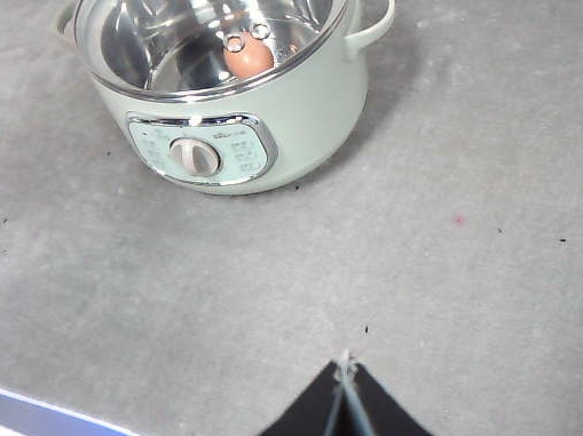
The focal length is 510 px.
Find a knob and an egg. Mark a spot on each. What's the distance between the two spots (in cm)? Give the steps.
Knob: at (194, 155), depth: about 40.7 cm
Egg: at (252, 60), depth: about 48.4 cm
Difference across the image: about 11.1 cm
Depth difference = 48.4 - 40.7 = 7.7 cm
Distance = sqrt(difference across the image^2 + depth difference^2) = sqrt(11.1^2 + 7.7^2) = 13.5 cm
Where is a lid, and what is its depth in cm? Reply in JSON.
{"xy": [150, 48], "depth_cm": 47.3}
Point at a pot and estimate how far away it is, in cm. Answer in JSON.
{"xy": [234, 96], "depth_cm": 37.7}
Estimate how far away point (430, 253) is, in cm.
45.2
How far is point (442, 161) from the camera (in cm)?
49.6
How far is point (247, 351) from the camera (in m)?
0.429
